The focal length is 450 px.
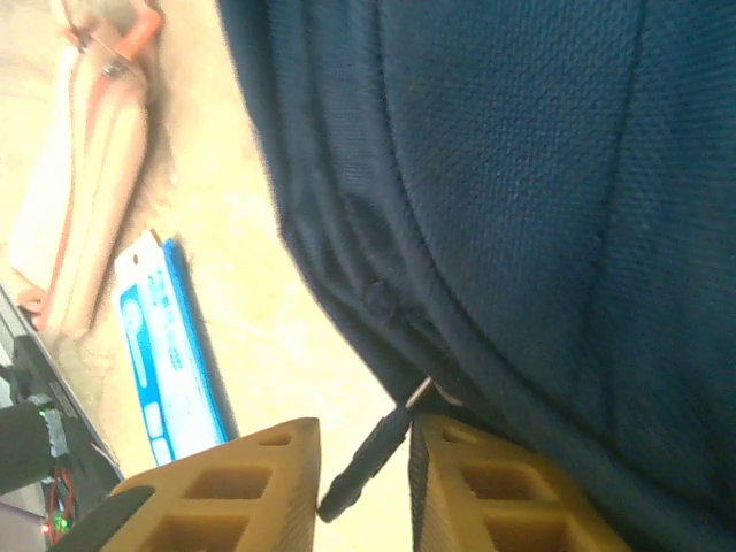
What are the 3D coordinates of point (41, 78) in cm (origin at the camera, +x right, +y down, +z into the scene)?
(-24.8, -14.8, 33.6)

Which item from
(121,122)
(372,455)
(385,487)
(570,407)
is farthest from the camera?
(121,122)

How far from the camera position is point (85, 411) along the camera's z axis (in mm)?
340

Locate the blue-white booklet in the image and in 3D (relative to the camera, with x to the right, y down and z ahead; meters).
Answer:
(173, 345), at (-0.107, 0.039, 0.243)

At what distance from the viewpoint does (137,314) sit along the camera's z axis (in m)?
0.27

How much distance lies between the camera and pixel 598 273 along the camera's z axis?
0.06 metres

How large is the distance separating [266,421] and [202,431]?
0.165 ft

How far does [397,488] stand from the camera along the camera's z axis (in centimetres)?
15.9

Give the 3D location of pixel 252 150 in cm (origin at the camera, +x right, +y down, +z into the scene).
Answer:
(-5.2, -5.5, 19.8)

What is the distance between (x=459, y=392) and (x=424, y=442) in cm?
1.1

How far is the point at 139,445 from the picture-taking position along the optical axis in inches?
11.31

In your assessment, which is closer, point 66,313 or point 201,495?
point 201,495

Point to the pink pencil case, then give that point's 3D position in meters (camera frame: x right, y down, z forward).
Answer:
(98, 173), at (-0.150, -0.056, 0.245)

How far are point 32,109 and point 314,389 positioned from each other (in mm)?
348

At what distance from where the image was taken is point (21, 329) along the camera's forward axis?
1.395 feet

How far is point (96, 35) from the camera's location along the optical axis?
22.8 cm

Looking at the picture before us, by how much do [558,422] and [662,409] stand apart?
0.043 ft

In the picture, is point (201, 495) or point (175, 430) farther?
point (175, 430)

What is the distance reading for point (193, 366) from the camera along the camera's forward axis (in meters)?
0.23
